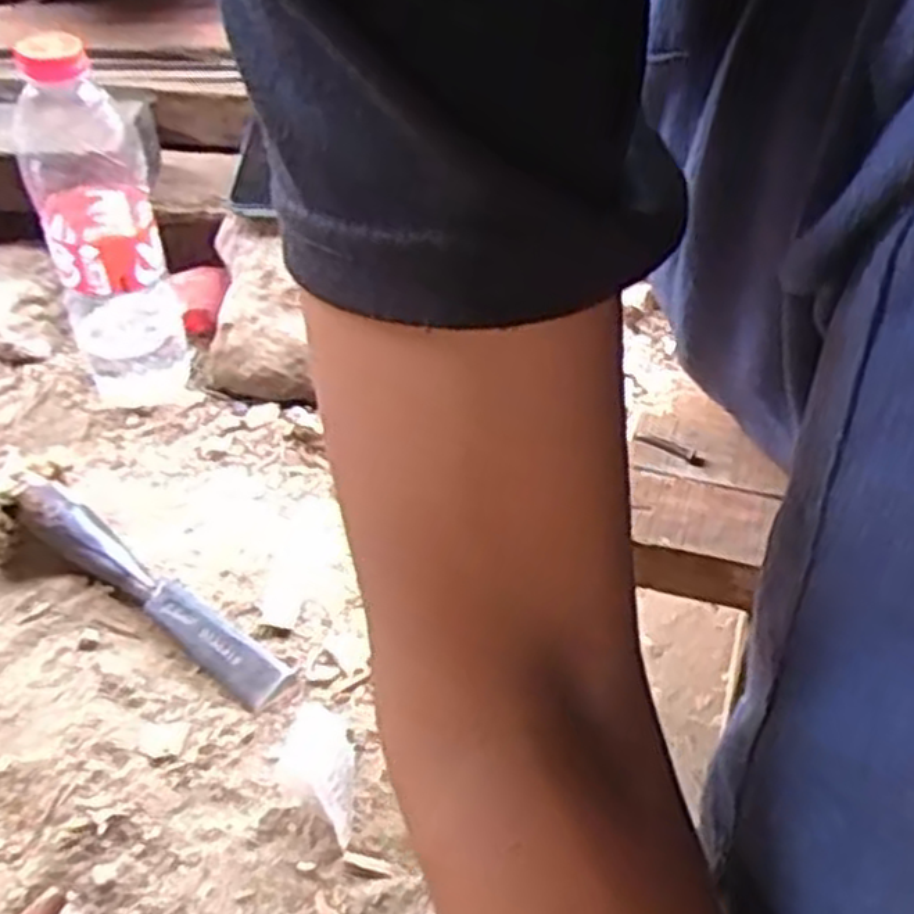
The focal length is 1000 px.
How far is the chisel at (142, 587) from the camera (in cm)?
52.3
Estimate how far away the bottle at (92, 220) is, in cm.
58.2
